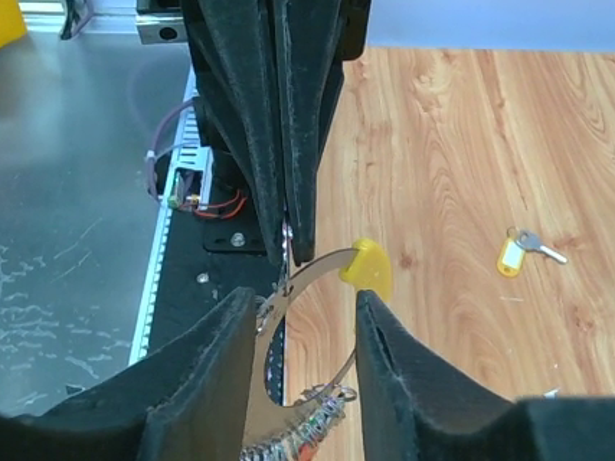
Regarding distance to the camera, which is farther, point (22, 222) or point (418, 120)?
point (418, 120)

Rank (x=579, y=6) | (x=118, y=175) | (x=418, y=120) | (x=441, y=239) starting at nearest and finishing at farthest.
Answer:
(x=441, y=239) < (x=118, y=175) < (x=418, y=120) < (x=579, y=6)

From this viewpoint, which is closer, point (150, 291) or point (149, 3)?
point (149, 3)

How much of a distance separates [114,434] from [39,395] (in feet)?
1.55

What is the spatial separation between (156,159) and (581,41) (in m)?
0.63

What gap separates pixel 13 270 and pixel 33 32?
386 millimetres

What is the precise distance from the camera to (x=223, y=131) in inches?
7.37

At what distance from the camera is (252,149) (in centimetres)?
15.1

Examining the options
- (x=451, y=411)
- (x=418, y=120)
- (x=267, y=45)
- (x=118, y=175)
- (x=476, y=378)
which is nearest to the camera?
(x=451, y=411)

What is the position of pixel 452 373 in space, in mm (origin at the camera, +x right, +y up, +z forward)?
(23, -23, 89)

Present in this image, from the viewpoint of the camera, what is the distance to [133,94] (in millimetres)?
686

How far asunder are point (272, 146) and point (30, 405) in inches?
16.09

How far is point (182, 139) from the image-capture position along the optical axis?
64.2 cm

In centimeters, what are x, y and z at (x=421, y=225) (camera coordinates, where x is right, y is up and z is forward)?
(11.7, 0.5, 57.3)

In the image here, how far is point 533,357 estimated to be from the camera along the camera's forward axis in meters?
0.49

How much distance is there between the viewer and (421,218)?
0.58 m

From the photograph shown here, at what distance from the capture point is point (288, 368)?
1.577 ft

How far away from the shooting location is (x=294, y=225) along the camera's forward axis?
0.506 ft

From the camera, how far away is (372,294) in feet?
0.46

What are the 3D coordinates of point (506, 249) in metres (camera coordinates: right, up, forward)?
(0.199, -0.019, 0.553)

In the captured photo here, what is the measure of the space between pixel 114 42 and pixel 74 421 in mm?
771

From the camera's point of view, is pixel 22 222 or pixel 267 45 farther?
pixel 22 222

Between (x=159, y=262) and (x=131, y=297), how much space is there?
43mm
